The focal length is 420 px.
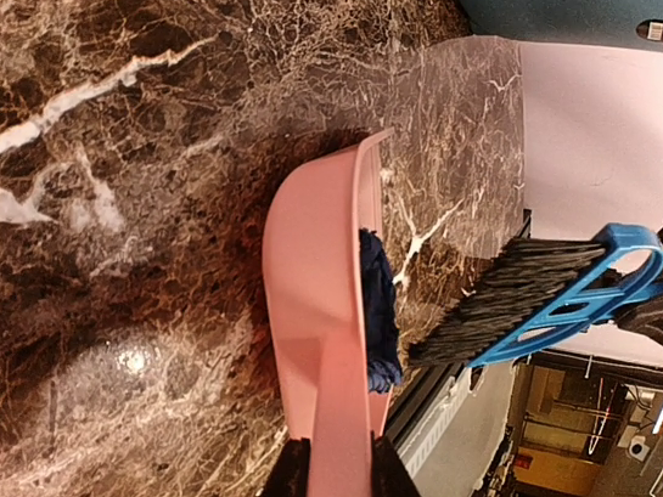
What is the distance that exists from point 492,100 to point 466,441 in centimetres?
44.0

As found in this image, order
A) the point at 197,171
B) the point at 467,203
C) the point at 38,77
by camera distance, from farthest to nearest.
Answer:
the point at 467,203 > the point at 197,171 > the point at 38,77

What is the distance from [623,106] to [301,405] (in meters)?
0.670

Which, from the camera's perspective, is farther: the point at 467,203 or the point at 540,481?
the point at 540,481

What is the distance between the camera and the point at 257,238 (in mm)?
161

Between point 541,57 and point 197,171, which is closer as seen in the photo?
point 197,171

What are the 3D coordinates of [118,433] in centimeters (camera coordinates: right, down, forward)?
(-7.1, 6.2, 11.8)

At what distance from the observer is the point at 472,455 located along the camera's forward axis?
580 millimetres

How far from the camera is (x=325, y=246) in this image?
0.121m

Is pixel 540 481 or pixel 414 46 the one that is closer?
pixel 414 46

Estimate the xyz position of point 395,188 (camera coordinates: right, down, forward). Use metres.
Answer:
(0.039, -0.036, 0.248)

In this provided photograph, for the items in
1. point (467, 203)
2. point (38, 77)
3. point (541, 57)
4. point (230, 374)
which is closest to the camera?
point (38, 77)

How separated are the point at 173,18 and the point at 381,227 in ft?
0.508

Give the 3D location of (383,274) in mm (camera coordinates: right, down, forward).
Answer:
(24, 12, 193)

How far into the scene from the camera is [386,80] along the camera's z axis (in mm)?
224

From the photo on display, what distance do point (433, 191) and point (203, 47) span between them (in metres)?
0.209

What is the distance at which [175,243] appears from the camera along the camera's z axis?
0.131 metres

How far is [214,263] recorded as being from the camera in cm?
14.5

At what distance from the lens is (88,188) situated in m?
0.103

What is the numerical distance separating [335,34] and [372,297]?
124mm

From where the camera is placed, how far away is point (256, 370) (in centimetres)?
17.0

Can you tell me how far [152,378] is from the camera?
0.128 meters

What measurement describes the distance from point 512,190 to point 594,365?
0.424 metres
